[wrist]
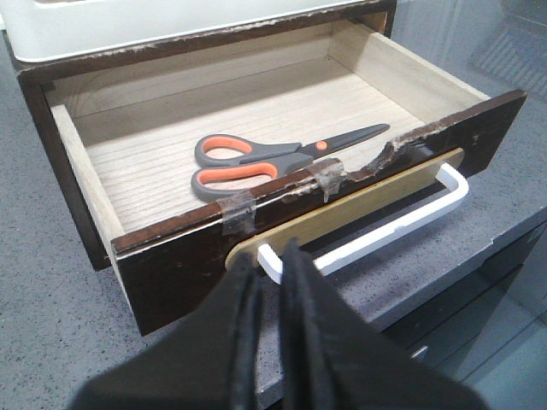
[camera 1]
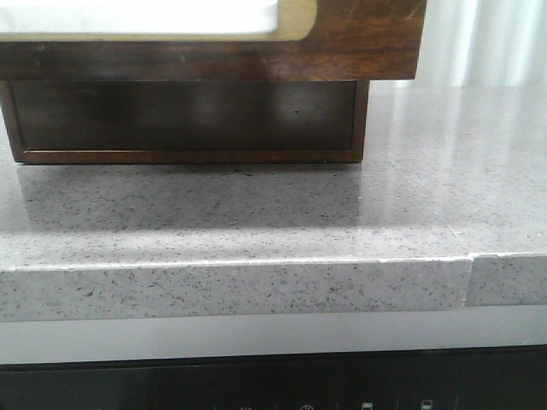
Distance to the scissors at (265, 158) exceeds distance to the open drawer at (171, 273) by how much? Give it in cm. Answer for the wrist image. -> 12.6 centimetres
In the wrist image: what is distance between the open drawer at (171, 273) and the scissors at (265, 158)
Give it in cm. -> 15.1 centimetres
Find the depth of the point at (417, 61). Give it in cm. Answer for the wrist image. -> 39.2 centimetres
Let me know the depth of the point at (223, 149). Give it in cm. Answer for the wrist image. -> 36.3 centimetres
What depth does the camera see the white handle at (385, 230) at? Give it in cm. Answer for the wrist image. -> 25.8 centimetres
